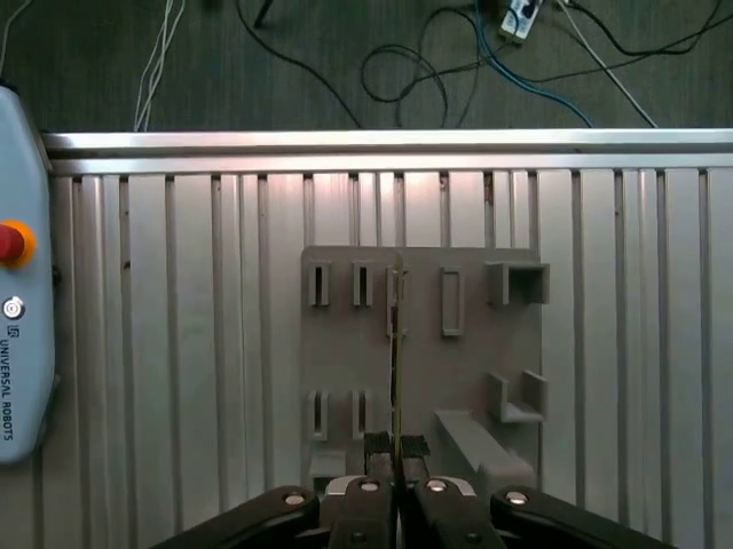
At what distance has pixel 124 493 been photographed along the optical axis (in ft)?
1.278

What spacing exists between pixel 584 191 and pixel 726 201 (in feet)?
0.438

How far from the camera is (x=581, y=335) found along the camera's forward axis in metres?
0.406

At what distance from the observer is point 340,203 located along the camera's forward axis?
1.306ft

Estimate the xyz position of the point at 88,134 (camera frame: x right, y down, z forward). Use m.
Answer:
(-0.234, -0.125, 0.381)

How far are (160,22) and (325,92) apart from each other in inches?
19.08

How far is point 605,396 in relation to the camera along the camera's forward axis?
0.406m

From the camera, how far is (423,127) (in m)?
1.236

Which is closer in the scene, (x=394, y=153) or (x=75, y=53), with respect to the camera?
(x=394, y=153)

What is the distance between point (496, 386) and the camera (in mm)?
369

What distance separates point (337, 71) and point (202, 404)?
1076mm

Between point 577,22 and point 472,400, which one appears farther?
point 577,22

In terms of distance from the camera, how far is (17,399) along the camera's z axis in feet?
1.145

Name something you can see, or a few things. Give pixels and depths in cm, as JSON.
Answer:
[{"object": "grey fixture plate", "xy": [464, 379], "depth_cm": 39.3}]

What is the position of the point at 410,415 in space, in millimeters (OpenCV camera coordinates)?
(40, 116, 392)

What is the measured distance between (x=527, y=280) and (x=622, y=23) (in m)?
1.260

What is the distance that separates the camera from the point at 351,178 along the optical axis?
403 mm

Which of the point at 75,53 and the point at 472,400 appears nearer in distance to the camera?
the point at 472,400
